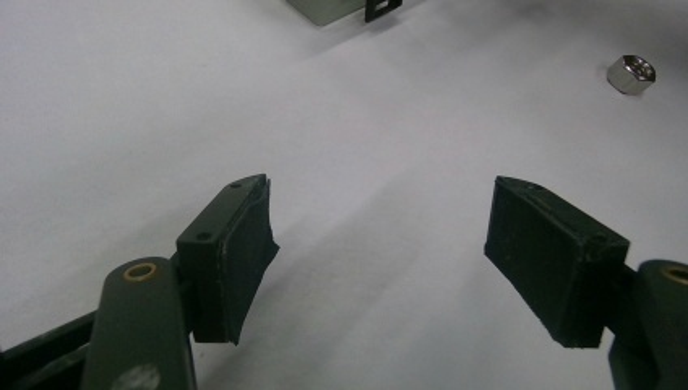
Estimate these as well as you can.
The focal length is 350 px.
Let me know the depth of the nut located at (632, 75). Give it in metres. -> 0.201
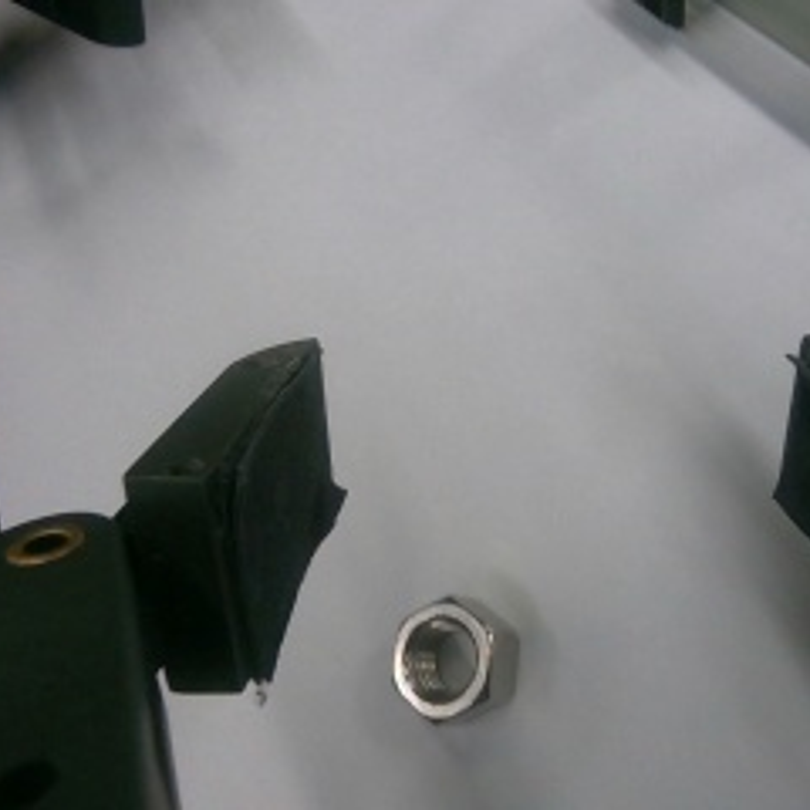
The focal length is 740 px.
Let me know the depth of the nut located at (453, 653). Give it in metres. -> 0.141
